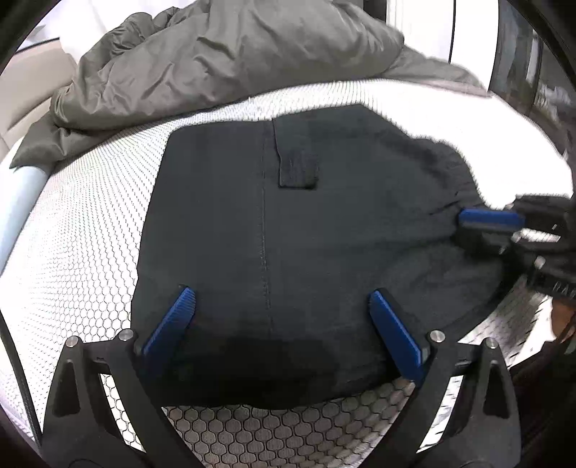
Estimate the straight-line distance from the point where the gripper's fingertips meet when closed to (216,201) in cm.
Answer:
8.4

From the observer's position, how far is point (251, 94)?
0.438 m

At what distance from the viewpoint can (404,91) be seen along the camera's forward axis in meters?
0.468

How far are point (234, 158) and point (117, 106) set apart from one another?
493 mm

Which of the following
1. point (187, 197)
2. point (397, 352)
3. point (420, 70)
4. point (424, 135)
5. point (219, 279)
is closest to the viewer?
point (397, 352)

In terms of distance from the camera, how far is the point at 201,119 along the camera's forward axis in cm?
41.1

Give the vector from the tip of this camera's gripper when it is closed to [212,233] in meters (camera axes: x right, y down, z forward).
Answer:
(-0.049, -0.032, 0.021)

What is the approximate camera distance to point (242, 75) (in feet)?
1.306

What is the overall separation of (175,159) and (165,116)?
0.354 metres

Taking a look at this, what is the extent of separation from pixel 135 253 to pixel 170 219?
0.201ft

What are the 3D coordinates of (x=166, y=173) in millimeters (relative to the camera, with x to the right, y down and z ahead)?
(-110, -54, 185)

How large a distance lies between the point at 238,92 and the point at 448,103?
57.2 cm

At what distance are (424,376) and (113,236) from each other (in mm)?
274

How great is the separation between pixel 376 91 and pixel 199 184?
1.688ft

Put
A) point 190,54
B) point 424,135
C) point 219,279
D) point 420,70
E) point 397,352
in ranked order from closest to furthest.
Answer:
point 397,352 < point 219,279 < point 424,135 < point 190,54 < point 420,70

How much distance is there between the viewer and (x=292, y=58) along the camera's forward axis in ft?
1.272

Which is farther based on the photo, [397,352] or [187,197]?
[187,197]

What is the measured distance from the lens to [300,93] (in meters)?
0.437

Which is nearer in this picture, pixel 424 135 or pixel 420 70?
pixel 424 135

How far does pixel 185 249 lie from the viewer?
0.145m

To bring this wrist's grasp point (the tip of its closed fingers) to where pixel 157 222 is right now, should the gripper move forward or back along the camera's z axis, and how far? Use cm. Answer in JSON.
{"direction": "forward", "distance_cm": 2.8}

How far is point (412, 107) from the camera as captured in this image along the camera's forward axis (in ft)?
1.258

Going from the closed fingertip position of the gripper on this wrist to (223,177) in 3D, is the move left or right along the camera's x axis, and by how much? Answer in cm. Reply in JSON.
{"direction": "left", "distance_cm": 5.0}

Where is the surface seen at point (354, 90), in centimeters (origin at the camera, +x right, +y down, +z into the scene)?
(17.3, -34.1, 44.6)

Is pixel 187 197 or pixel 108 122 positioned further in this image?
pixel 108 122

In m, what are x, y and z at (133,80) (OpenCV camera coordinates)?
(-0.385, -0.384, 0.375)

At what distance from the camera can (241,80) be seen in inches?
15.96
